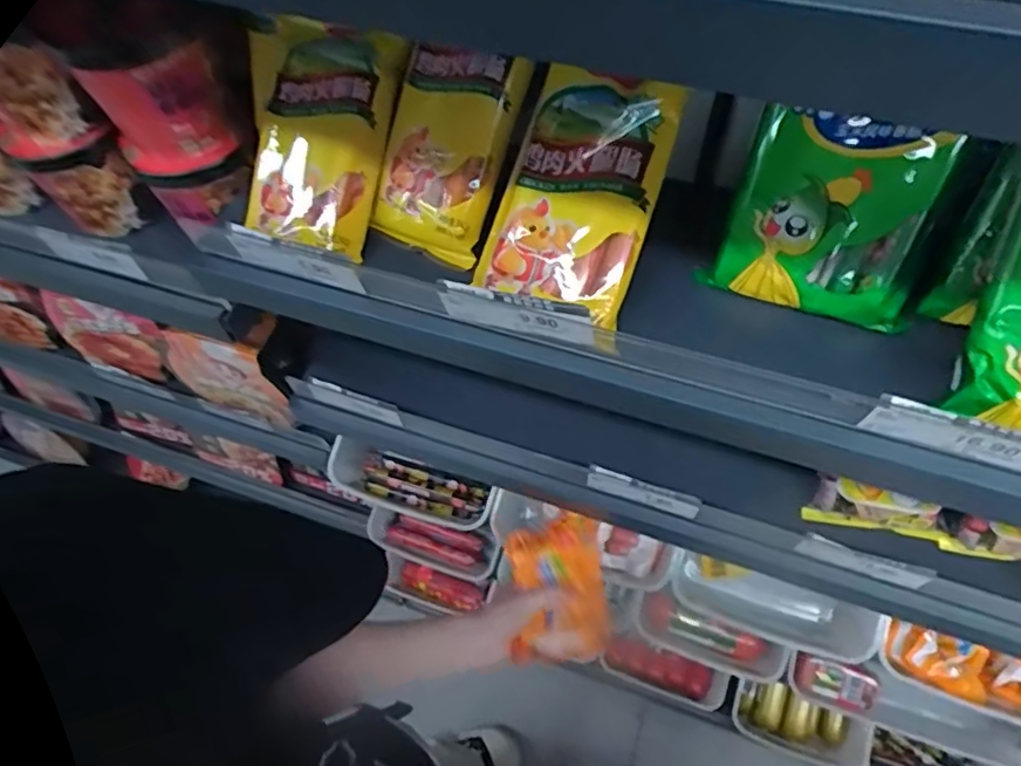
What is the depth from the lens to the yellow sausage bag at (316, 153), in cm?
45.9
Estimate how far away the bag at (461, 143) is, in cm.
45.9
